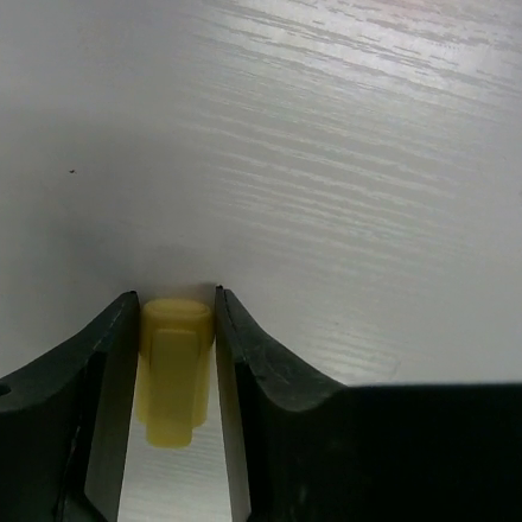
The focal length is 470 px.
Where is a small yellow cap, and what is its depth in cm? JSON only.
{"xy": [176, 368], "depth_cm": 13.2}
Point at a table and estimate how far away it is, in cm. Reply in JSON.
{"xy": [347, 131], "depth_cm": 13.7}
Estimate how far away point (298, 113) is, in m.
0.135
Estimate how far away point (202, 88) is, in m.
0.133
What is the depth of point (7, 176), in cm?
13.9
